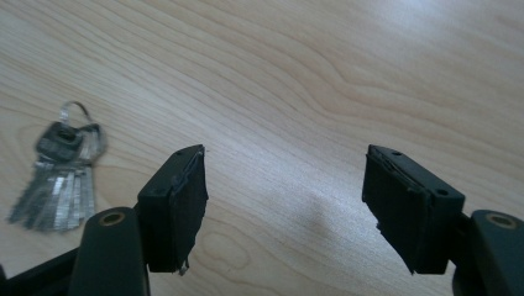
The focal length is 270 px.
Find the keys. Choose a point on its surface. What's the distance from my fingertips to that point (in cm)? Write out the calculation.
Where the fingertips would meet: pixel (282, 163), depth: about 11.2 cm
Keys: pixel (58, 179), depth: about 13.2 cm
Ahead = object depth - fingertip depth = 13.2 - 11.2 = 2.0 cm
Right of the fingertips: about -11.0 cm
Down from the fingertips: about 0.9 cm
Straight-line distance = sqrt(ahead^2 + right^2 + down^2) = sqrt(2.0^2 + (-11.0)^2 + 0.9^2) = 11.2 cm
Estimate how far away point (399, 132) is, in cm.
15.5
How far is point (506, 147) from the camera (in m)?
0.15
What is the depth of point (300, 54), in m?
0.17
